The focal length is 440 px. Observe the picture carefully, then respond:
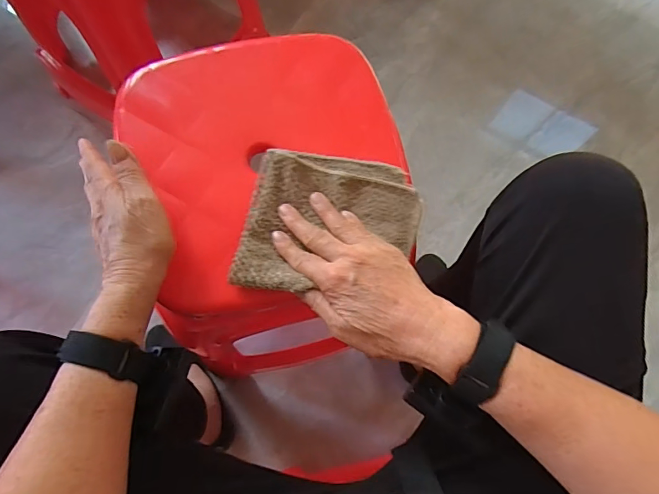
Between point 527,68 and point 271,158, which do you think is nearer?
point 271,158

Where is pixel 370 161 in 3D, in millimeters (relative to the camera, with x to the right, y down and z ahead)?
(42, -86, 440)

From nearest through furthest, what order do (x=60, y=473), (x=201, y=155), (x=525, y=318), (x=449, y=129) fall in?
1. (x=60, y=473)
2. (x=525, y=318)
3. (x=201, y=155)
4. (x=449, y=129)

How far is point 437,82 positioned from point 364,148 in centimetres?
65.2

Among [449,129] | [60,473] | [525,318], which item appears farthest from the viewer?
[449,129]

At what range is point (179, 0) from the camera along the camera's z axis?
3.348 feet

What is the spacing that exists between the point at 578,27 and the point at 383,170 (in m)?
0.962

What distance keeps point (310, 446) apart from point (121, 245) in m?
0.588

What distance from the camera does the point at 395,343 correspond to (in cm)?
32.8

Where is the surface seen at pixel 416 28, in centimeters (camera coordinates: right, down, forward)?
(21.0, -52.8, 105.3)

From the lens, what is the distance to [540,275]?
1.277 ft

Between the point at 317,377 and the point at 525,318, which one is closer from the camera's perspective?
the point at 525,318

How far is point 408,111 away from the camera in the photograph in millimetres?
973

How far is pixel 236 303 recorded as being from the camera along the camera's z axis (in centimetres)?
41.5

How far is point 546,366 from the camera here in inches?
12.49

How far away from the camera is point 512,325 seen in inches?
15.69

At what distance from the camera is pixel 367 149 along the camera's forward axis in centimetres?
45.3

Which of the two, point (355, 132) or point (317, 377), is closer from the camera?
point (355, 132)

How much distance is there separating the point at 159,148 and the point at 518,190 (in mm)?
362

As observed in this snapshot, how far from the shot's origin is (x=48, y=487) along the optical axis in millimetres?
268

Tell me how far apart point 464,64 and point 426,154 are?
0.854 ft

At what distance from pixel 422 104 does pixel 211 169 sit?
679mm

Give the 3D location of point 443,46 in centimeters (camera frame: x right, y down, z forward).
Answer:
(27.3, -48.0, 104.0)
